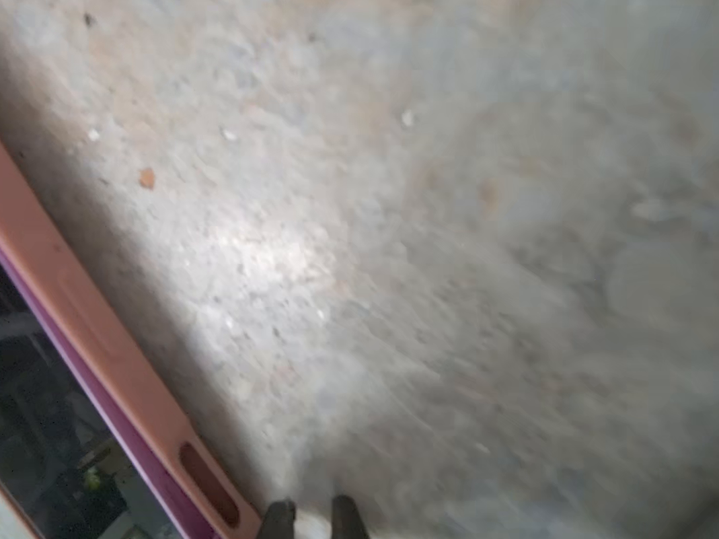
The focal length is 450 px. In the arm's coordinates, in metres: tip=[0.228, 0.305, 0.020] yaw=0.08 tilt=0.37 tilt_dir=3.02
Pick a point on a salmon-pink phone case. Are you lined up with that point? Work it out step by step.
Salmon-pink phone case: pixel (211, 513)
Spot straight below the gripper: (306, 503)
Gap right in the picture ≈ -0.016 m
Gap up in the picture ≈ 0.005 m (as if seen from straight overhead; perspective puts the point's pixel below the landing spot)
Picture right, in the arm's axes = (cos(yaw), sin(yaw)) = (cos(0.08), sin(0.08)) = (0.997, 0.080)
Picture up, in the arm's axes = (-sin(yaw), cos(yaw)) = (-0.080, 0.997)
Move = gap right * picture right + gap up * picture up = -0.016 * (0.997, 0.080) + 0.005 * (-0.080, 0.997) = (-0.016, 0.004) m
Target = tip + move = (0.228, 0.305) + (-0.016, 0.004) = (0.212, 0.309) m
Distance to move = sqrt((-0.016)^2 + 0.004^2) = 0.016 m
Lined up (within 0.02 m)? 0.016 < 0.02, so yes
